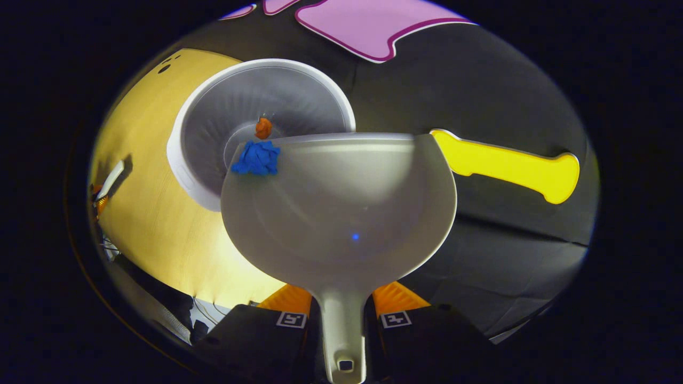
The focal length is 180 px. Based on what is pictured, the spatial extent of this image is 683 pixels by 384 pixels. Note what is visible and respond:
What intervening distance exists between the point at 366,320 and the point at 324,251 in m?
0.093

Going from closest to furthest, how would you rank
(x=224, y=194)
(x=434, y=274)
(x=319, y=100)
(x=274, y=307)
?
(x=274, y=307) < (x=224, y=194) < (x=319, y=100) < (x=434, y=274)

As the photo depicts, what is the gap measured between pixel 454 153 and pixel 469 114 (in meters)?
0.106

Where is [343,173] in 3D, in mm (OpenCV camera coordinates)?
(1, -27, 176)

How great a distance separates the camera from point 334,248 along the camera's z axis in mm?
158

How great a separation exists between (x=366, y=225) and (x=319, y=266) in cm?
6.5

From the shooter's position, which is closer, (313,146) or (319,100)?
(313,146)

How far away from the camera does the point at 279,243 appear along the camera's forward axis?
152 millimetres

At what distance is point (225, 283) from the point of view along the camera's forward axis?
33.9 centimetres

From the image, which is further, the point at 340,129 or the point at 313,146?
the point at 340,129

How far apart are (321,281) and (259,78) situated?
0.989ft

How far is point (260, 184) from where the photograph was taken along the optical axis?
0.549ft

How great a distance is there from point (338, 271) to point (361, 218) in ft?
0.211

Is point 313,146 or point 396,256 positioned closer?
point 396,256

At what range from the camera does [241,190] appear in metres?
0.151

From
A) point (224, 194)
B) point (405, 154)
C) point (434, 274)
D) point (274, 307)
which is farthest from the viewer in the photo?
point (434, 274)

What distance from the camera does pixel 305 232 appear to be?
0.164 metres

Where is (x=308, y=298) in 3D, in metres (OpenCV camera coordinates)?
(-0.023, 0.076, 0.092)

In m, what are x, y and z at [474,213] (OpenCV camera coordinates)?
(0.382, 0.055, 0.388)

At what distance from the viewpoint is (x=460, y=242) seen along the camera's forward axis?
432 millimetres

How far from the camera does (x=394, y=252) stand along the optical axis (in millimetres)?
143

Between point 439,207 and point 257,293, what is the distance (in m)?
0.535

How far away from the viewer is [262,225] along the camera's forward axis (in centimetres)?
15.5
